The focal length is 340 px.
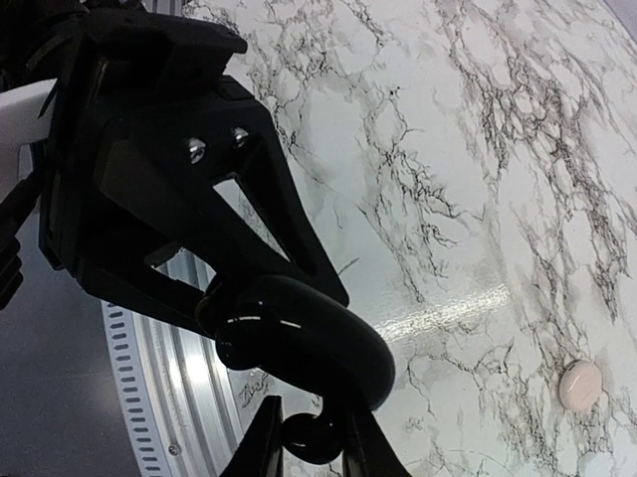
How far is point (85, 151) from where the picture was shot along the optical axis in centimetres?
7.5

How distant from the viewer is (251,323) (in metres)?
0.075

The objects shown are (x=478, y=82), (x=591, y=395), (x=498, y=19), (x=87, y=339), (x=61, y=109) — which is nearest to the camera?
(x=61, y=109)

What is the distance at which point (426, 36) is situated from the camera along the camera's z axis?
0.340 metres

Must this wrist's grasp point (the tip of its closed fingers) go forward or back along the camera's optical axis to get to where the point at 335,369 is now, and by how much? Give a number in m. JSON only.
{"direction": "back", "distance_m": 0.018}

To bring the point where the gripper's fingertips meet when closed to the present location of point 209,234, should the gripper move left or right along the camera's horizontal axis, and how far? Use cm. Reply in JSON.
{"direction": "left", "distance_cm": 2.5}

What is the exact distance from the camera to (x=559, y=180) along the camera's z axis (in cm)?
28.9

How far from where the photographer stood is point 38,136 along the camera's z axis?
0.074m

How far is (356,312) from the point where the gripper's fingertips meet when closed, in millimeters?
191

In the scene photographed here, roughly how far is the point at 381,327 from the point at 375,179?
0.430ft

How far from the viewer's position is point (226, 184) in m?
0.317

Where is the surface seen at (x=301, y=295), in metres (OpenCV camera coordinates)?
(-0.002, 0.014, 0.079)

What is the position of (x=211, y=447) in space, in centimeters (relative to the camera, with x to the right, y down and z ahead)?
(-9.1, 19.4, 26.5)

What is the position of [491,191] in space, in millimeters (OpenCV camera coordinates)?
(171, -43, 293)

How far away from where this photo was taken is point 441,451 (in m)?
0.245

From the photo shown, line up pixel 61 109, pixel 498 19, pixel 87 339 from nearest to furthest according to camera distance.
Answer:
1. pixel 61 109
2. pixel 87 339
3. pixel 498 19

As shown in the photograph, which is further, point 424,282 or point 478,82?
point 478,82

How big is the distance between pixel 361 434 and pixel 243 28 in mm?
434

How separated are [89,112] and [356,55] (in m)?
0.336

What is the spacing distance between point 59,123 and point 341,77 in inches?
12.24

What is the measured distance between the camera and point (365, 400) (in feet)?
0.259

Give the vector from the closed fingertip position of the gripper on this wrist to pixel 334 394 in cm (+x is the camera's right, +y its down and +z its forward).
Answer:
(0.5, -1.3, -1.5)

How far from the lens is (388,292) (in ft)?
0.926

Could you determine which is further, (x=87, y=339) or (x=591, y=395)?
(x=87, y=339)

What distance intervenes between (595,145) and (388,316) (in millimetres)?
317

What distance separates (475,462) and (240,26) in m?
0.538

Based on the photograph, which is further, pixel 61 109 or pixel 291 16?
pixel 291 16
